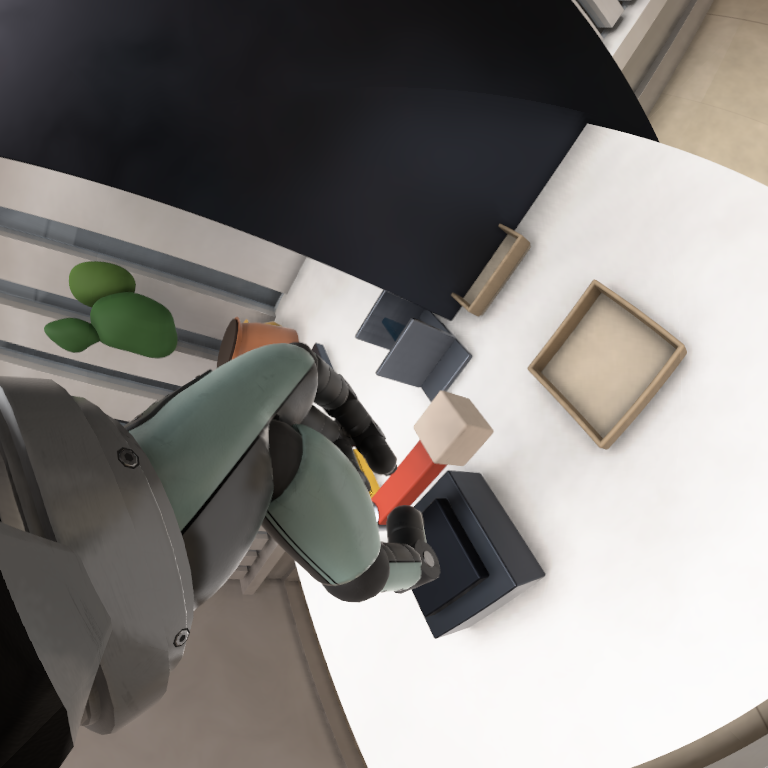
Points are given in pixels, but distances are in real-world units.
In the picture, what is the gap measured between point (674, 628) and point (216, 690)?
1887 millimetres

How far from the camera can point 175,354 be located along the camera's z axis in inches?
32.22

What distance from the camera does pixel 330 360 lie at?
23.29 inches

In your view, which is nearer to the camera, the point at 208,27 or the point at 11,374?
the point at 208,27

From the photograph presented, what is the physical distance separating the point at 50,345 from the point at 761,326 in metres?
1.155

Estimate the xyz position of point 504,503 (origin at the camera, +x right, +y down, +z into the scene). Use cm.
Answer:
(10.1, 10.0, 29.5)

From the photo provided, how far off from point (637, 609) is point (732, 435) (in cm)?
13.0

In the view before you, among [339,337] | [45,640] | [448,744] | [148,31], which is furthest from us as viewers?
[339,337]

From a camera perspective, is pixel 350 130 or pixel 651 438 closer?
pixel 651 438

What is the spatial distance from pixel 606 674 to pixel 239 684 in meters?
1.845

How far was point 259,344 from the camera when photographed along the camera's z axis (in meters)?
0.664

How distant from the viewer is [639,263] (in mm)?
237

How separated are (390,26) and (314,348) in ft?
1.588

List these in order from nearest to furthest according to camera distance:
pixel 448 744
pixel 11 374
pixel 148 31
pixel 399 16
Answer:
pixel 148 31 → pixel 399 16 → pixel 448 744 → pixel 11 374

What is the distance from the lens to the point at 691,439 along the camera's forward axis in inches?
7.35

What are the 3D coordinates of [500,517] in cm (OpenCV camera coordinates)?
(9.3, 10.6, 27.8)

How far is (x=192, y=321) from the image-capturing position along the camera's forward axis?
0.787 meters

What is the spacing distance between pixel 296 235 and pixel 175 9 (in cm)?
20.6

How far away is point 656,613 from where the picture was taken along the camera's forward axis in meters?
0.171

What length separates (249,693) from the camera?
4.193 feet

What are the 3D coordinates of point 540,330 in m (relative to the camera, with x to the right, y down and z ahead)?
(0.134, -0.046, 0.304)

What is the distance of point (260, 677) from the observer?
1.378 meters

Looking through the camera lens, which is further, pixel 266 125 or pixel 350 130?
pixel 350 130
